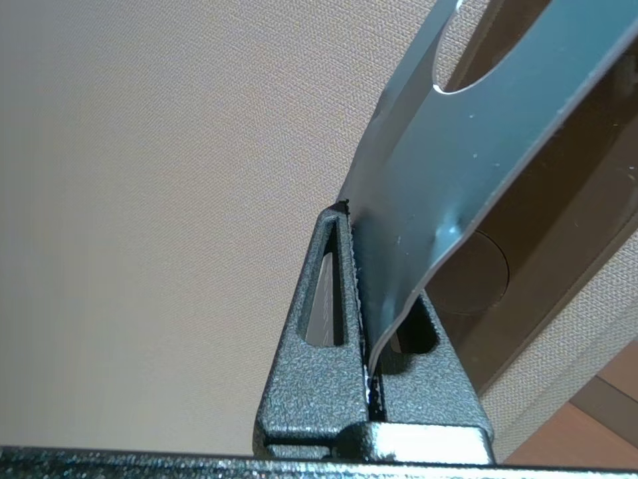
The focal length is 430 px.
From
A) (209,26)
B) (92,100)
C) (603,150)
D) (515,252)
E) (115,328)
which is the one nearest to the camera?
(603,150)

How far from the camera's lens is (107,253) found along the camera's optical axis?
29.1 cm

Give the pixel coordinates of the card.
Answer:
(448,166)

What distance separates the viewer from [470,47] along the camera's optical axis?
5.75 inches

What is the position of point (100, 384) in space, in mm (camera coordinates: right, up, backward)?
(-185, -122, -355)

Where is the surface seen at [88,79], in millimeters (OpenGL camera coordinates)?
(-136, 94, -248)

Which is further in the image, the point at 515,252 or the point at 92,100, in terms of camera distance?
the point at 92,100

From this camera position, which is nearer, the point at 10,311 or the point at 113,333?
the point at 113,333

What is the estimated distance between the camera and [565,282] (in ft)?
0.508

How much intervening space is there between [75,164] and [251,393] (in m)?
0.189

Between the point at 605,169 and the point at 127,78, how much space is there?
22.8 cm

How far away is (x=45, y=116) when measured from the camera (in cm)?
28.0

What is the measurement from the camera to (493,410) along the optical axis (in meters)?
0.187

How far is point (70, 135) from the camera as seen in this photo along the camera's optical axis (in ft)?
0.894

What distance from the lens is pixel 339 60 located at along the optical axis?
170mm

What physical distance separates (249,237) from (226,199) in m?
0.023

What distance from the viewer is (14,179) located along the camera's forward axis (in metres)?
0.324

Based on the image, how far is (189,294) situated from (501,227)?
183mm
